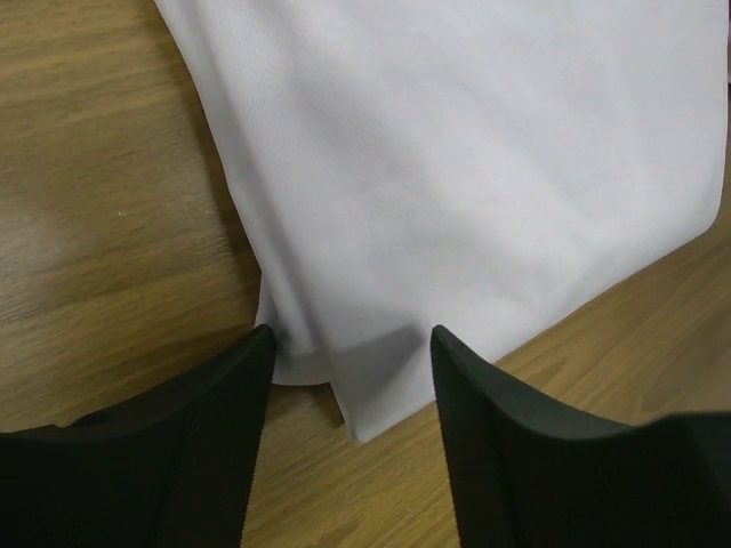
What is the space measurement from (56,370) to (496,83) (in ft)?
0.549

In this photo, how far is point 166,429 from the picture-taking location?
0.235 feet

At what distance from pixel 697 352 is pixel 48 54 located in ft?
1.262

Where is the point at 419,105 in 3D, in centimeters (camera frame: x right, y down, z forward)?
(1.6, -5.4, 13.9)

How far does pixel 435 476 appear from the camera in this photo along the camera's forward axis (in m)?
0.201

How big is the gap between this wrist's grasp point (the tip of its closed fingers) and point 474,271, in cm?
4.9

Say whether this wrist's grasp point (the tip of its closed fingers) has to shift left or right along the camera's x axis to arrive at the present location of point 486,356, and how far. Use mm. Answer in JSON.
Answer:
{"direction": "right", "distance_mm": 52}

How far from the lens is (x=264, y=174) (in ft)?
0.396

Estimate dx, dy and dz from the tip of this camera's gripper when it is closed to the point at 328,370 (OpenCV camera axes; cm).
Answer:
(-0.7, 1.1, -0.2)

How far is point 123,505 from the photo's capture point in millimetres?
61

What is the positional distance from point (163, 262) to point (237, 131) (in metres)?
0.047

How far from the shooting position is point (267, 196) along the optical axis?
0.123 meters

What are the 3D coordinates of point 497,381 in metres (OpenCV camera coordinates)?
(0.027, 0.022, 0.095)

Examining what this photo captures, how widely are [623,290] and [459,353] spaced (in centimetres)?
18.7

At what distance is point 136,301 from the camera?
0.134 meters

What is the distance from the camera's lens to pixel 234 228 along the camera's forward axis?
0.478 feet

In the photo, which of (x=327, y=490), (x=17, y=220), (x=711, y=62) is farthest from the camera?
(x=711, y=62)

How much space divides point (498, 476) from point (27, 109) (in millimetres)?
142

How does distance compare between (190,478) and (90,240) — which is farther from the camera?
(90,240)

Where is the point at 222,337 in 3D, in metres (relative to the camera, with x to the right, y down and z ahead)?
(-0.048, 0.019, 0.147)

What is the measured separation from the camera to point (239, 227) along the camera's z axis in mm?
146

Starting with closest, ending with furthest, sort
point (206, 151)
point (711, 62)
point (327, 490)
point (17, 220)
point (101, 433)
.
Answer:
1. point (101, 433)
2. point (17, 220)
3. point (206, 151)
4. point (327, 490)
5. point (711, 62)

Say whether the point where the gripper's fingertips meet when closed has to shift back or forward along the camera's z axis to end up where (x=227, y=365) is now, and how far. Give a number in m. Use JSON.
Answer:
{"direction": "back", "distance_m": 0.043}

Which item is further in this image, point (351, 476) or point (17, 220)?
point (351, 476)

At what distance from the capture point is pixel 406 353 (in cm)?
15.2

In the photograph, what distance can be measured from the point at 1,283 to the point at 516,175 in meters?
0.160

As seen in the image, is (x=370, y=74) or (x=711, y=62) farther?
(x=711, y=62)
